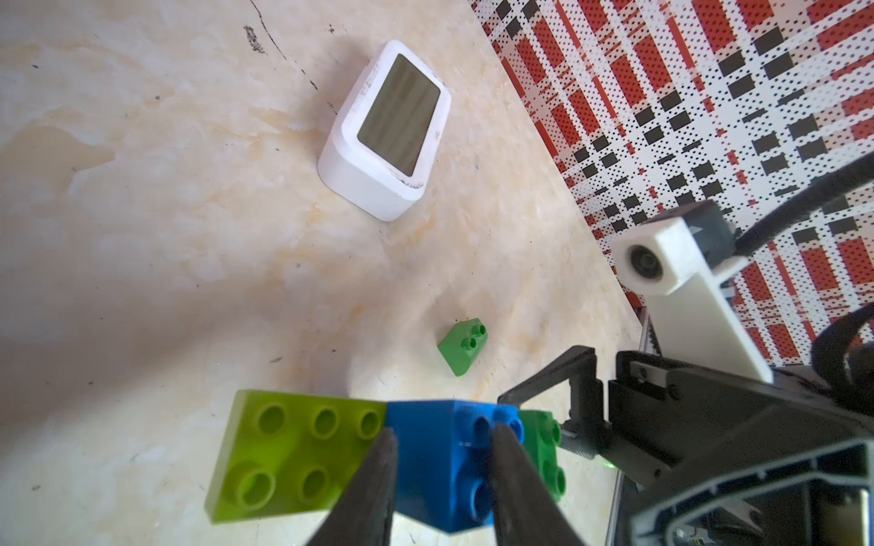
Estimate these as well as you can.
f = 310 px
Prompt: My fingers vs the lime brick located at (292, 454): how far apart, left to right?
Response: 45 mm left

Prompt: how far forward along the tool axis is the loose green brick located at (463, 347) relative to the finger tips
Response: About 128 mm

Prompt: What is the separation between the fingertips and the white clock?
Response: About 202 mm

Prompt: In the left-right direction, how far is the loose green brick located at (463, 347) from the fingers?
Response: 18 mm right

